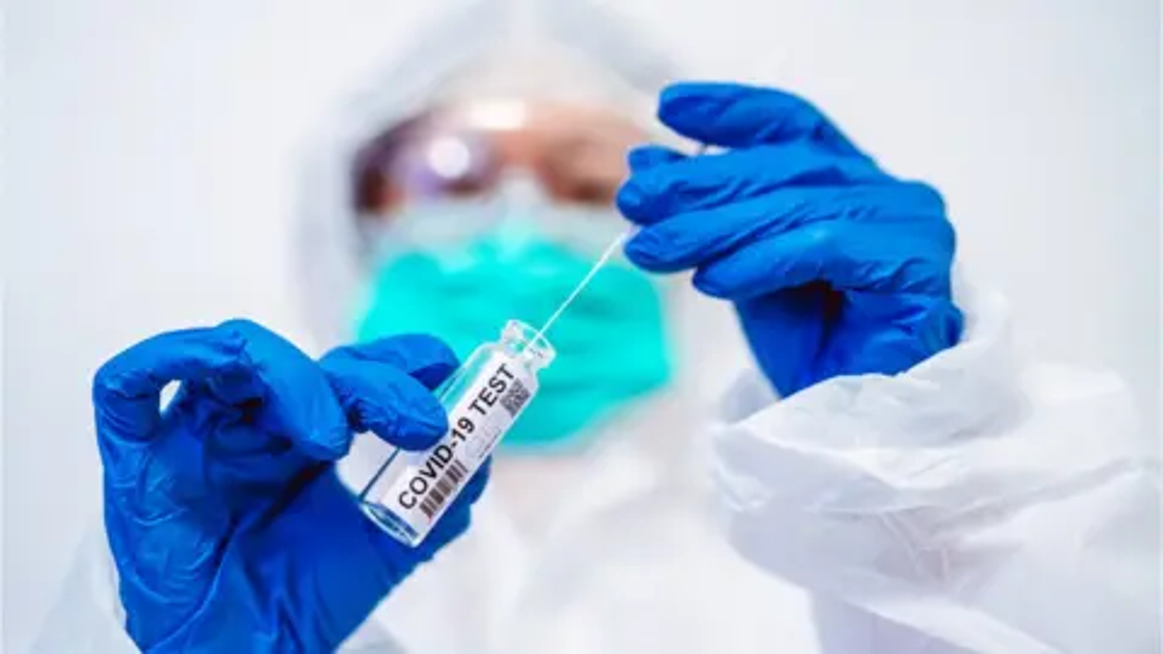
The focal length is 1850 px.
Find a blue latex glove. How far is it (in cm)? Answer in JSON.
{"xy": [795, 236], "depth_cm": 69.8}
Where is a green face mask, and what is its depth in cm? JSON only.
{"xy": [529, 294], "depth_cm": 83.4}
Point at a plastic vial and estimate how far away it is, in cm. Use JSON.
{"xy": [466, 434], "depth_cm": 65.2}
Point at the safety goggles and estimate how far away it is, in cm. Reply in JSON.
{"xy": [495, 156], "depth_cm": 84.6}
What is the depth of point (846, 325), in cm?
73.1
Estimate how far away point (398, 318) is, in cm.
84.8
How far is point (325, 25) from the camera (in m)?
0.893
